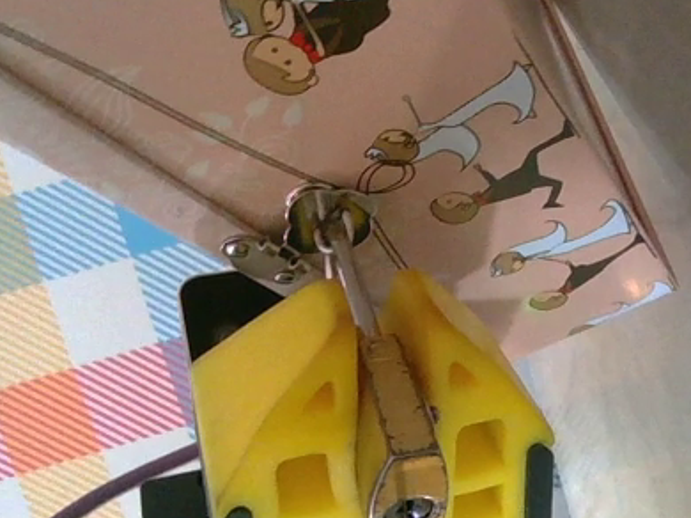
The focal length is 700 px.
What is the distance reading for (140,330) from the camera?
70.6 centimetres

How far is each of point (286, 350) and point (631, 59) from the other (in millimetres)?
197

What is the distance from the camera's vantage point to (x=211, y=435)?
116 millimetres

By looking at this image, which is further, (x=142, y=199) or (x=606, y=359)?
(x=606, y=359)

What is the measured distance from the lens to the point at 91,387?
709 mm

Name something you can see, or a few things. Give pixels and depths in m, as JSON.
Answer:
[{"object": "slim silvery key", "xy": [394, 419], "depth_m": 0.103}]

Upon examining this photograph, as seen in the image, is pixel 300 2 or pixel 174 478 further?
pixel 174 478

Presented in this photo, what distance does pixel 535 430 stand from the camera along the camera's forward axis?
11.9cm

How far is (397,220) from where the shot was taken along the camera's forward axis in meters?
0.167

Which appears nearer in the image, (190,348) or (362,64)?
(362,64)

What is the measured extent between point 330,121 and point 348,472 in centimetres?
6.8

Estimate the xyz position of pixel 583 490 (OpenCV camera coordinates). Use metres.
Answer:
(0.189, 0.184, 0.525)

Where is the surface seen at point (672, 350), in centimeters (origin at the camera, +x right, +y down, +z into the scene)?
(13.7, 3.8, 27.6)

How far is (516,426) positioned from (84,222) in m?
0.656

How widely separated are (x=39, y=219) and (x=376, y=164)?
631 millimetres

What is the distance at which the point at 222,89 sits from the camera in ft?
0.431

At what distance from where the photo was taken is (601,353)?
383 millimetres

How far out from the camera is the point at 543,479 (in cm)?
12.2
